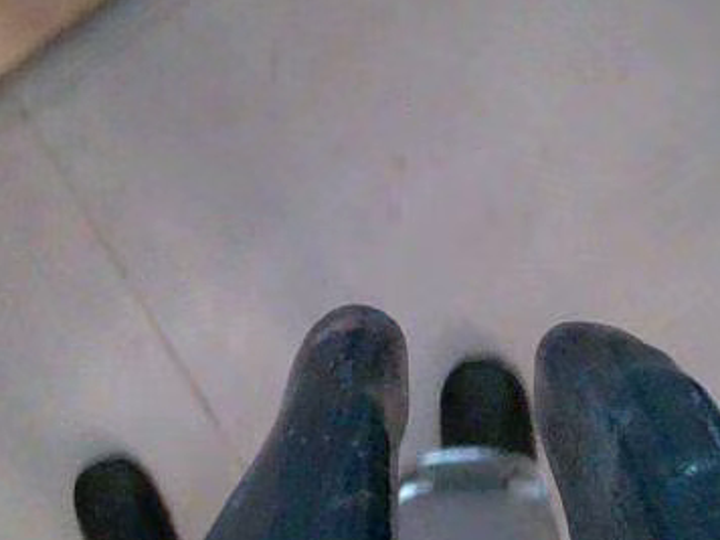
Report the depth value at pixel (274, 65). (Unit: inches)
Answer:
26 in
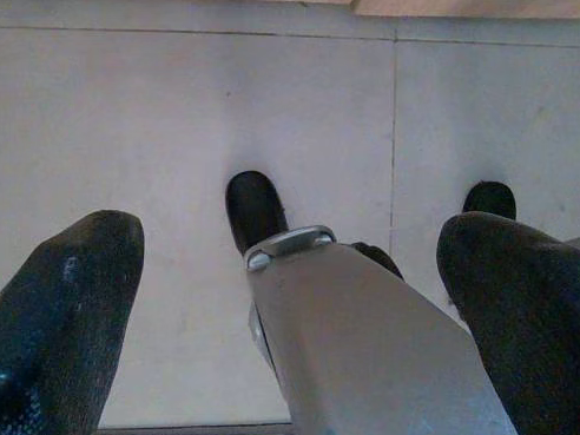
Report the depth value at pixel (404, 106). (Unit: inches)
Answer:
25 in
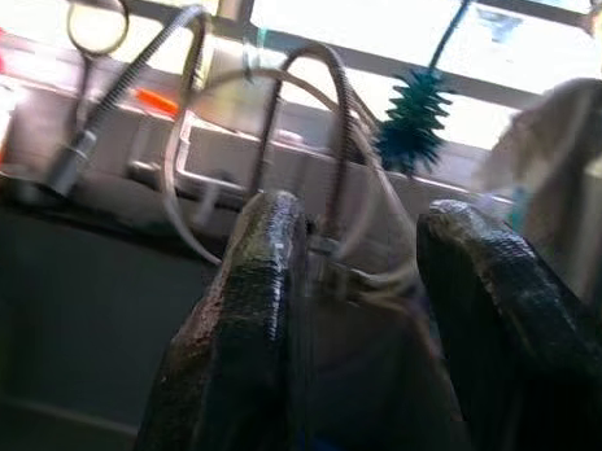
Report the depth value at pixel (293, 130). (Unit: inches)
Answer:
24 in
